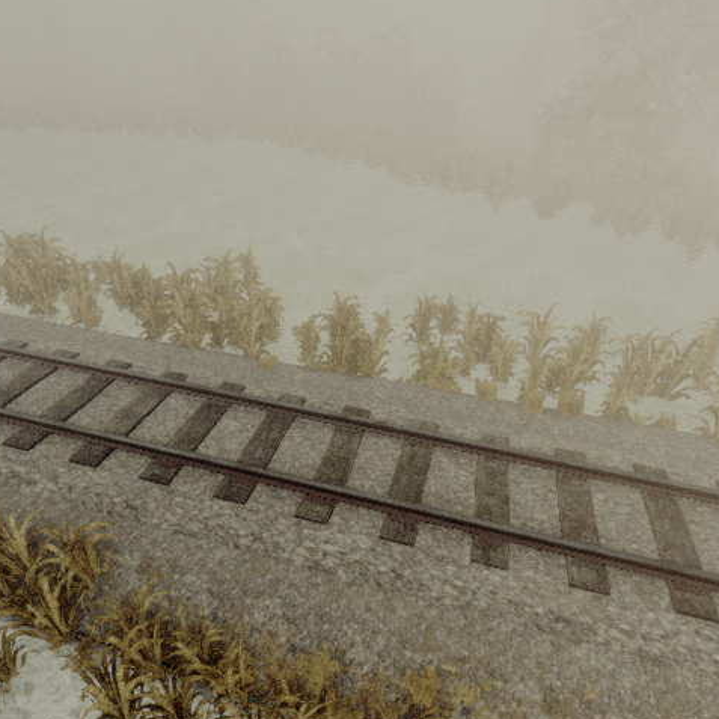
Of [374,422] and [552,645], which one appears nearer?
[552,645]

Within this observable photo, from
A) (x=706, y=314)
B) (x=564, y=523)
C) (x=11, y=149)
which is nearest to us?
(x=564, y=523)

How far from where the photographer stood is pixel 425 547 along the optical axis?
6.51 metres

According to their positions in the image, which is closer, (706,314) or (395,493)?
(395,493)

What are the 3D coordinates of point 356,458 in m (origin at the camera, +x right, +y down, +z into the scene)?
(-0.04, 1.57, 7.81)

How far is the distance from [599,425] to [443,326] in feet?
15.6

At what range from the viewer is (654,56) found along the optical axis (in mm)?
17955

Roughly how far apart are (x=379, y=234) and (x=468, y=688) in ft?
56.0

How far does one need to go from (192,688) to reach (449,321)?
9.23 metres

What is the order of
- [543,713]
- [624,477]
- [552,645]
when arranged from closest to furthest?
[543,713], [552,645], [624,477]

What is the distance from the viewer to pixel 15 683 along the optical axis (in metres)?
5.90

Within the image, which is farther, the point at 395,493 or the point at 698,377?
the point at 698,377

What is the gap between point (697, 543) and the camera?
6.68m

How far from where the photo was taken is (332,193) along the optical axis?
83.5 feet

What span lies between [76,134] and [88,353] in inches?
1312

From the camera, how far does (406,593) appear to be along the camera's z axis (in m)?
6.13

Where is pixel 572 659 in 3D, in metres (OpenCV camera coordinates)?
(2.41, 3.38, 5.55)

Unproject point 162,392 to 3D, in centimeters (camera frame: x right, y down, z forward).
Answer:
(-360, 58, 894)

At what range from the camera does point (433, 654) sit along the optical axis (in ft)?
18.3

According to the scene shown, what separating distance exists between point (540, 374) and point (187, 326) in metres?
7.80

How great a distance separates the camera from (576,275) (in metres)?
16.8

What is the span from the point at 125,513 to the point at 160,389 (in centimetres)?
263
